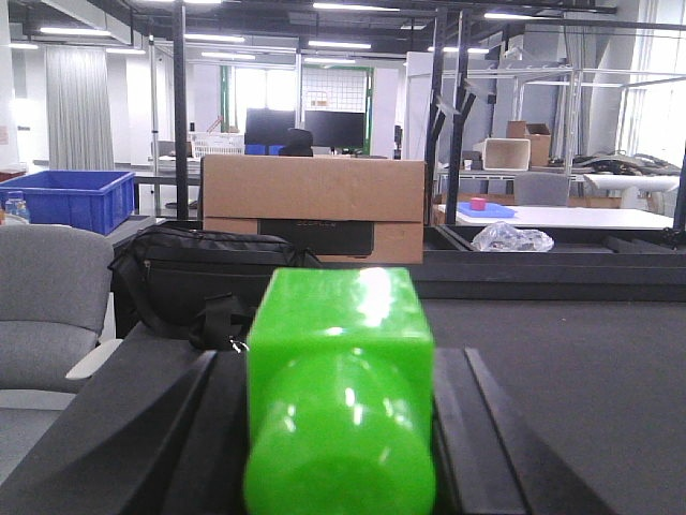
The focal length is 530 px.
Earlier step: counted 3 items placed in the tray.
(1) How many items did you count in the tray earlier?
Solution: 3 items
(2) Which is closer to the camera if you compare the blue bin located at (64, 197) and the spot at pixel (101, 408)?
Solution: The spot at pixel (101, 408).
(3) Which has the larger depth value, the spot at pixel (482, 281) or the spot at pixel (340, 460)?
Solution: The spot at pixel (482, 281).
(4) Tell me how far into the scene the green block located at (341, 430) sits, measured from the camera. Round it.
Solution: Roughly 7 centimetres.
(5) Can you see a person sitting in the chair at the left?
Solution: No
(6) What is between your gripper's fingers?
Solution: A shiny green block-like object
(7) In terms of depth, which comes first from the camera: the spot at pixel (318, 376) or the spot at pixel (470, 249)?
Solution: The spot at pixel (318, 376).
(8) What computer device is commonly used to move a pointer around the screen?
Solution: A mouse
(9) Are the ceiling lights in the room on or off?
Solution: On
